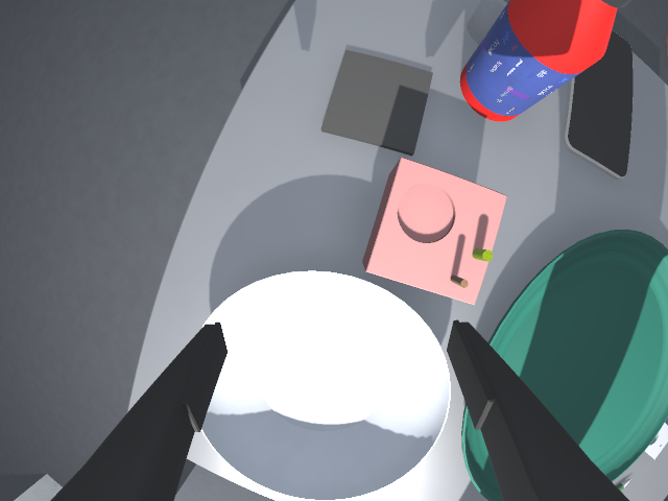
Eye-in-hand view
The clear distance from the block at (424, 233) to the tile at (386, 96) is 18 millimeters.
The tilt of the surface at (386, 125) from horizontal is 0°.
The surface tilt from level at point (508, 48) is 90°.
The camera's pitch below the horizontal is 86°.
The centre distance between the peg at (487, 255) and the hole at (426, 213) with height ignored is 36 millimeters.
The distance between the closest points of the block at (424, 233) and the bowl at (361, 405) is 5 millimeters.
